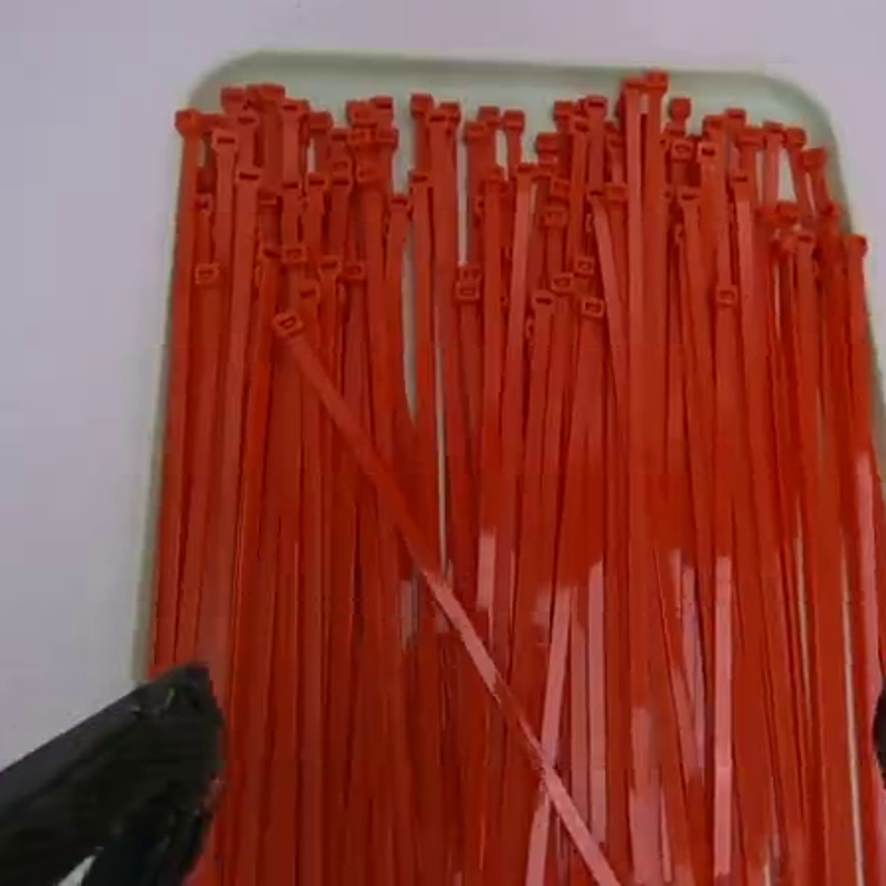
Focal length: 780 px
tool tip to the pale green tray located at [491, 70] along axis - 28.3 cm
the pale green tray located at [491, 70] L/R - Left
